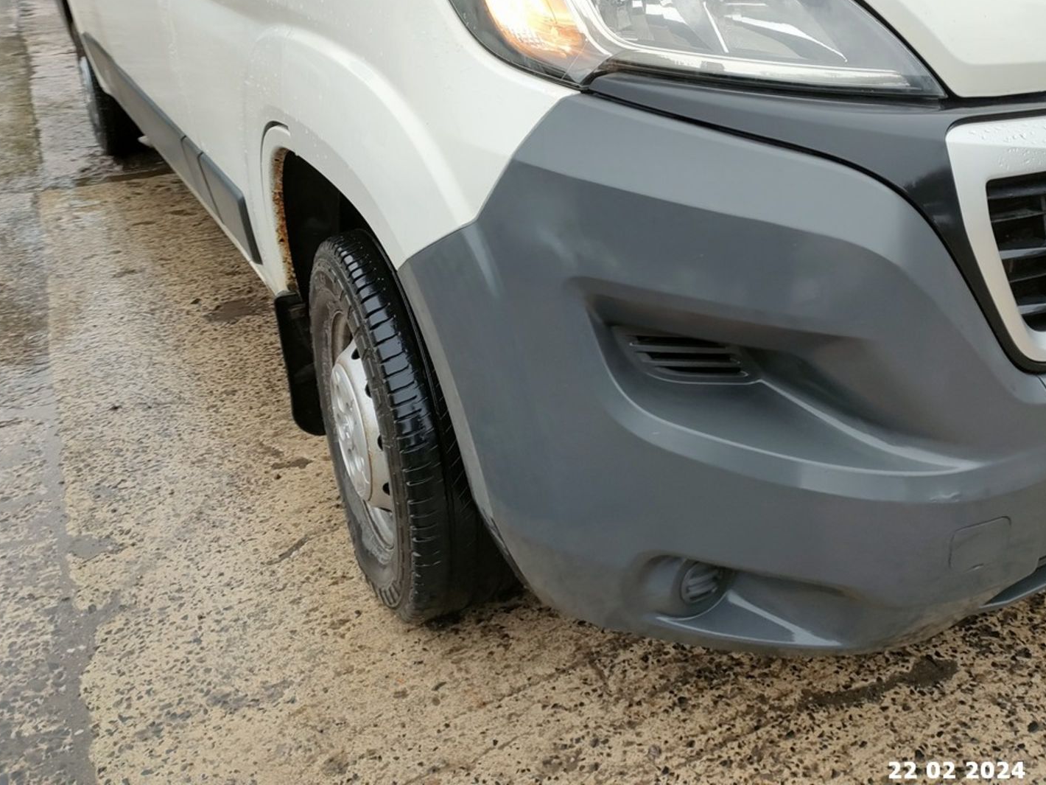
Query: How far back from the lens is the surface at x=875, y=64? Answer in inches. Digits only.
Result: 77.1
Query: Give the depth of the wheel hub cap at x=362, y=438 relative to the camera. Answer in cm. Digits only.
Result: 252.9
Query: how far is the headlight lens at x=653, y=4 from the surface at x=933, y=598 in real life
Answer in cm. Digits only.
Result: 88.0
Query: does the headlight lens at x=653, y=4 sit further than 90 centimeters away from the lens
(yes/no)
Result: yes
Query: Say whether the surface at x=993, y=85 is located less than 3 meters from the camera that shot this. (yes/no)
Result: yes
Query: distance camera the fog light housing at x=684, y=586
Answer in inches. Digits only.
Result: 81.6
